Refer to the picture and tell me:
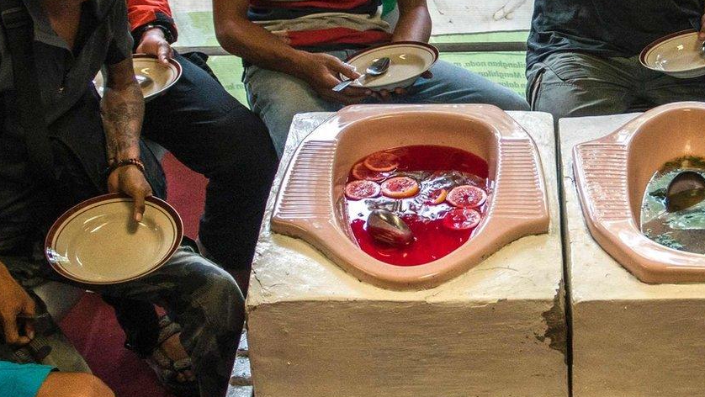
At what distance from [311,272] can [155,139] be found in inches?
51.3

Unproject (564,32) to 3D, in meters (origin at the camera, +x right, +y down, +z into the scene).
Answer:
(0.61, -0.49, 3.24)

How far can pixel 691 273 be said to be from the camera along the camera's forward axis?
6.11ft

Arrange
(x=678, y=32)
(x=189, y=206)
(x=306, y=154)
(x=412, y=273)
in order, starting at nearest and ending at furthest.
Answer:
(x=412, y=273), (x=306, y=154), (x=678, y=32), (x=189, y=206)

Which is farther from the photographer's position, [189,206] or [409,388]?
[189,206]

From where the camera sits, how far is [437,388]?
6.71 ft

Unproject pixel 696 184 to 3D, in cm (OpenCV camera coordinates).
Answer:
(71, -3, 227)

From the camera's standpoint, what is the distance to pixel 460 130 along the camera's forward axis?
7.86 ft

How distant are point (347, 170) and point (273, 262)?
0.41 m

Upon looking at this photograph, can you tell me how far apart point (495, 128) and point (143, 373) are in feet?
4.41

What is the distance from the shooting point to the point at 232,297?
2.59 meters

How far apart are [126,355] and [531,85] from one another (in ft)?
4.40

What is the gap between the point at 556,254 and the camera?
1.98 metres

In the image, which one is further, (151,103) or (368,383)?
(151,103)

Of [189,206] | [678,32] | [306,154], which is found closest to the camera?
[306,154]

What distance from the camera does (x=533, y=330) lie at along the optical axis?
1932 millimetres

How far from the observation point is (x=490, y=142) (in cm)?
234

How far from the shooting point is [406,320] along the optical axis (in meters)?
1.95

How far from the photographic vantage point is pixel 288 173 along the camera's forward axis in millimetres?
2246

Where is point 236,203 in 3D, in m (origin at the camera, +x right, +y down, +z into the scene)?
(-0.31, 0.01, 3.20)

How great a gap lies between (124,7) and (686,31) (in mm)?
1494

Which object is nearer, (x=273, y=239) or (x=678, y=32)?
(x=273, y=239)

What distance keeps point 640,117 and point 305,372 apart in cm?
87
